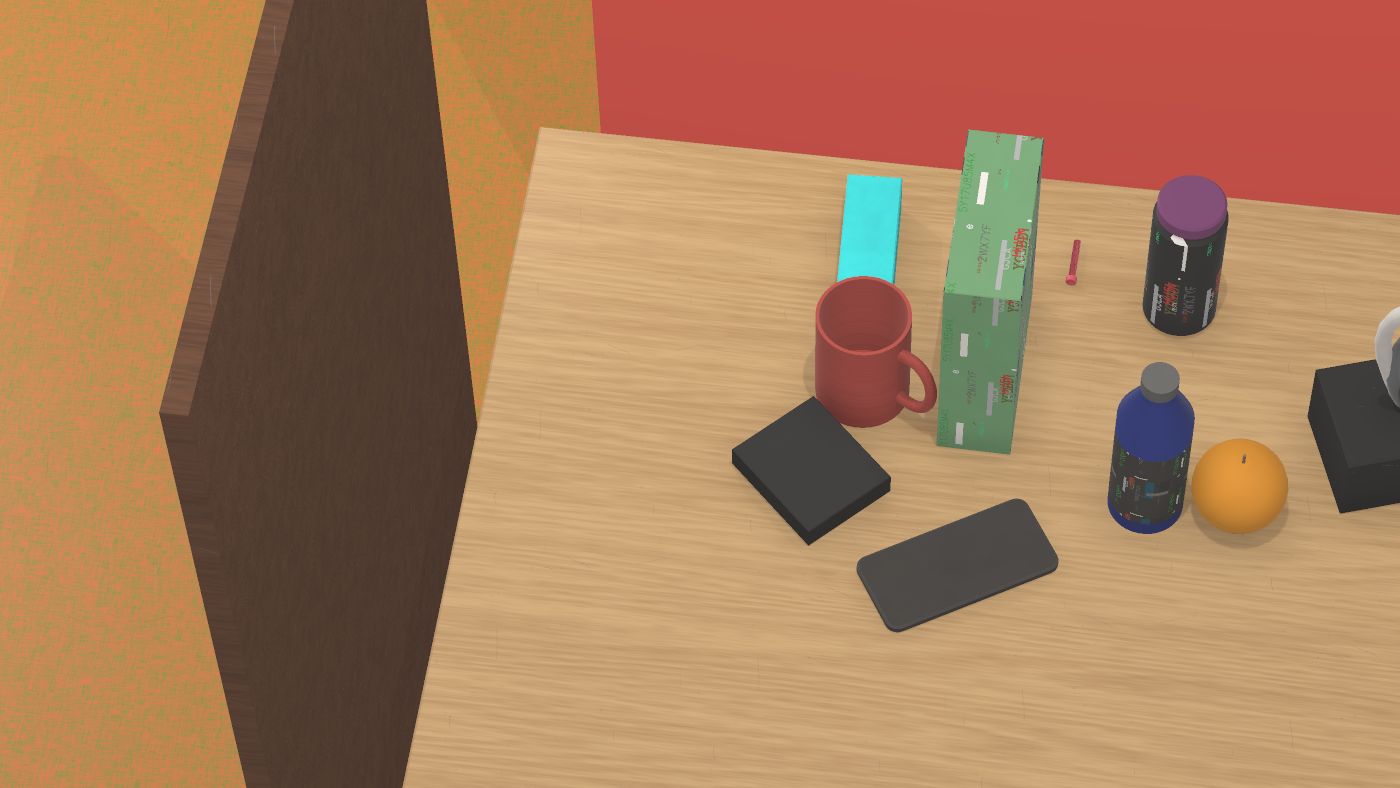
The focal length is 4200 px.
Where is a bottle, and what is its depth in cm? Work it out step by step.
Pixel: (1151, 452)
Opposite edges: (1113, 443), (1190, 452)
Apparent size = √((1190 − 1113)² + (452 − 443)²) = 78 px
True size ≈ 6.1 cm
Distance from the camera = focal length × true size ÷ apparent size = 4200 × 6.1 ÷ 78 = 328.5 cm
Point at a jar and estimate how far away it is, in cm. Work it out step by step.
Pixel: (1185, 255)
Opposite edges: (1149, 251), (1222, 260)
Apparent size = √((1222 − 1149)² + (260 − 251)²) = 74 px
True size ≈ 6.0 cm
Distance from the camera = focal length × true size ÷ apparent size = 4200 × 6.0 ÷ 74 = 340.5 cm
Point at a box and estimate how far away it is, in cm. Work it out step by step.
Pixel: (811, 470)
Opposite edges: (770, 425), (853, 515)
Apparent size = √((853 − 770)² + (515 − 425)²) = 122 px
True size ≈ 10.6 cm
Distance from the camera = focal length × true size ÷ apparent size = 4200 × 10.6 ÷ 122 = 364.9 cm
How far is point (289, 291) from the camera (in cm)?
310.4
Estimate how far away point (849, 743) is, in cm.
331.0
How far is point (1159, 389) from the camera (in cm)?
327.2
